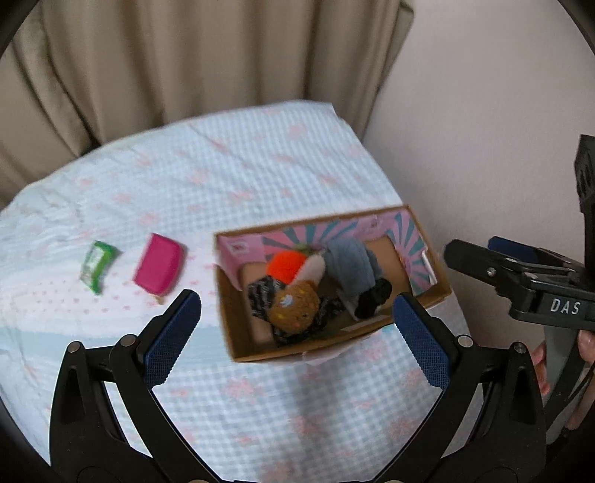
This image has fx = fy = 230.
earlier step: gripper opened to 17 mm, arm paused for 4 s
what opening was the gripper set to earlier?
it was opened to 17 mm.
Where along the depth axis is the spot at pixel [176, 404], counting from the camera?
Its depth is about 8.9 in.
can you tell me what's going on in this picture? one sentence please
a black two-fingered gripper is held over a bed with a pale blue checked cover, where an open cardboard box of soft-looking items sits near a pink item and a small green and white packet.
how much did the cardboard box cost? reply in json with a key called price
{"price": "can't tell from the photo"}
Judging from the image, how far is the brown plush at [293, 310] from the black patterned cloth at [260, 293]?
2.7 in
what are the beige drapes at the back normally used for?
covering a window
